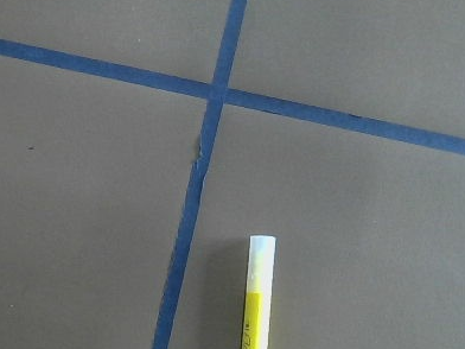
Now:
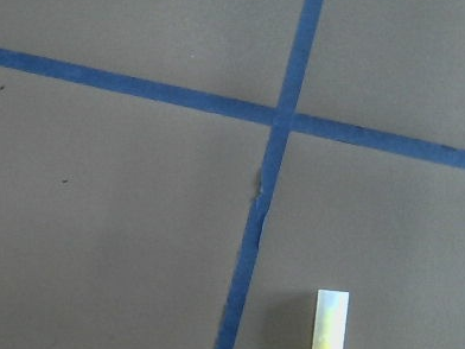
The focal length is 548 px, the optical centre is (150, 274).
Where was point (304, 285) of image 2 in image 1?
[239, 234]
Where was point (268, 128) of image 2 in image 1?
[205, 101]
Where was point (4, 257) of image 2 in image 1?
out of view
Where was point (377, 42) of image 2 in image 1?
[294, 28]
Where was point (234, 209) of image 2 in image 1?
[178, 170]
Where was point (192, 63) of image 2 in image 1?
[140, 46]
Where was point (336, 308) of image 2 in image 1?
[265, 250]
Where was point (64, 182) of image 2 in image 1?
[31, 149]
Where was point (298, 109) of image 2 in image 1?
[229, 85]
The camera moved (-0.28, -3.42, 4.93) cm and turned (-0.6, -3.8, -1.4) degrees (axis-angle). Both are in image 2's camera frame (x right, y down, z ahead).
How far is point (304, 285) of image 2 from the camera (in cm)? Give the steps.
Match in image 1: (239, 234)
Lens distortion: small
Without the rotation = (239, 234) rotated by (0.6, 3.8, 1.4) degrees = (278, 230)
Disparity in y = 230 - 285 = -55 px
Pixels from centre = 230 - 274 = -44 px
Depth = (focal length * move down - pixels from centre * move ahead) / disparity = (548 * (-3.42) - (-44) * 4.93) / (-55) = (-1874.16 - (-216.92)) / (-55) = -1657.24 / (-55) = 30.1 cm
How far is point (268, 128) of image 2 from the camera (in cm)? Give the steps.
Match in image 1: (205, 101)
Lens distortion: small
Without the rotation = (205, 101) rotated by (0.6, 3.8, 1.4) degrees = (247, 95)
Disparity in y = 95 - 128 = -33 px
Pixels from centre = 95 - 274 = -179 px
Depth = (focal length * move down - pixels from centre * move ahead) / disparity = (548 * (-3.42) - (-179) * 4.93) / (-33) = (-1874.16 - (-882.47)) / (-33) = -991.69 / (-33) = 30.1 cm
